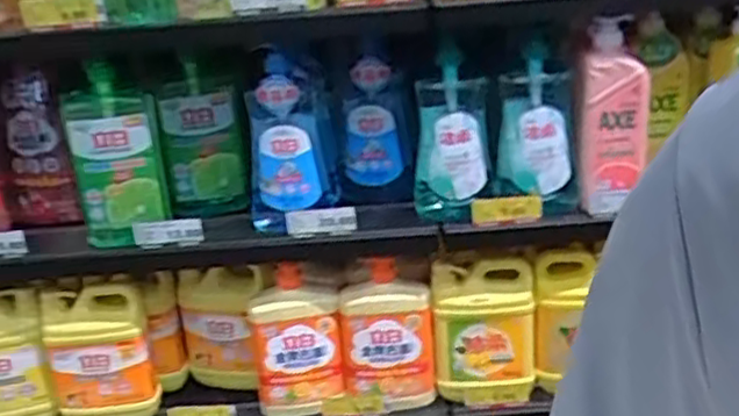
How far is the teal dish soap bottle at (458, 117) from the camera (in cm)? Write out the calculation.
Endpoints: (452, 38), (451, 222)
Physical size ≈ 25.0 cm
Size in pixels = sqrt((452 - 451)^2 + (222 - 38)^2) = 184 px
Focal length ≈ 790 px
Distance from the camera = focal length * physical size / size in pixels = 790 * 25.0 / 184 = 107.3 cm
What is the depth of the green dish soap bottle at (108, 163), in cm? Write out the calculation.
Endpoints: (93, 59), (132, 245)
Physical size ≈ 25.6 cm
Size in pixels = sqrt((132 - 93)^2 + (245 - 59)^2) = 190 px
Distance from the camera = focal length * physical size / size in pixels = 790 * 25.6 / 190 = 106.4 cm
